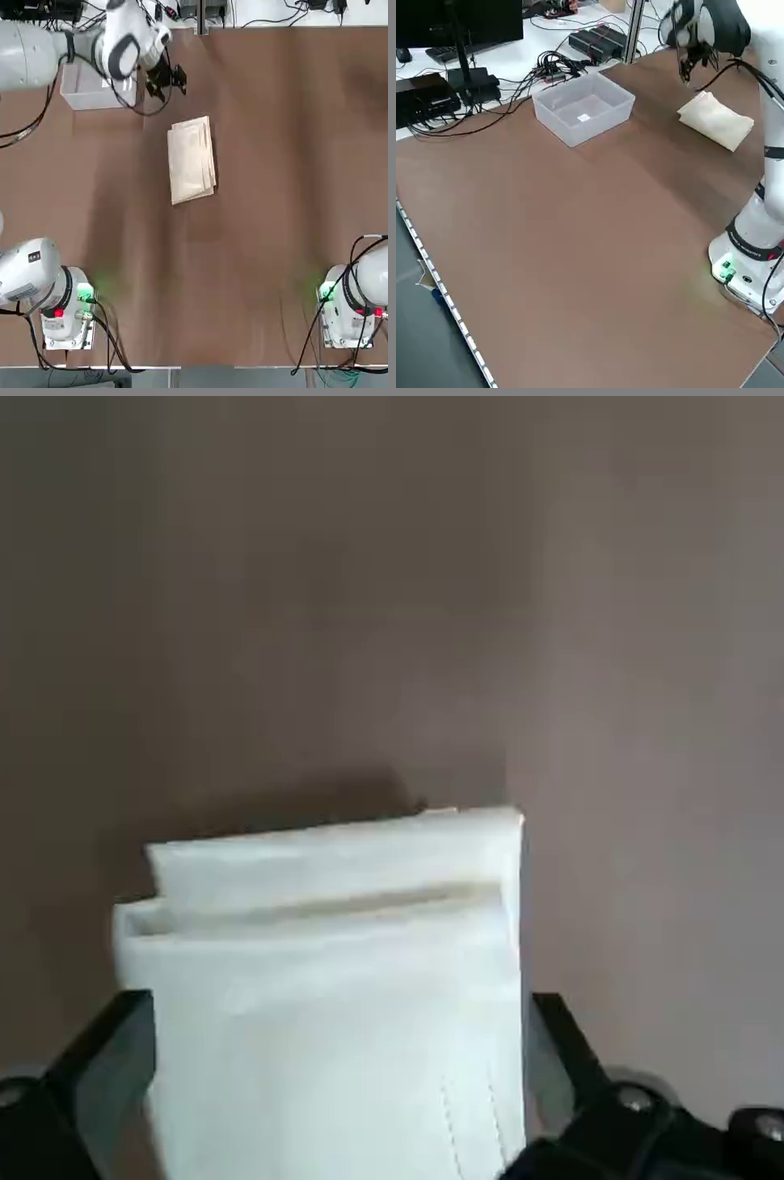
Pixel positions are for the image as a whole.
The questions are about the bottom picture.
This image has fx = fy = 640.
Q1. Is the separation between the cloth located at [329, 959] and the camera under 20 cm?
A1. no

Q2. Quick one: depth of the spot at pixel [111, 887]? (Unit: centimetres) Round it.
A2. 29 cm or so.

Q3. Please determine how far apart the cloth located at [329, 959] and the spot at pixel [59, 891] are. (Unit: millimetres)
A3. Close to 124 mm.

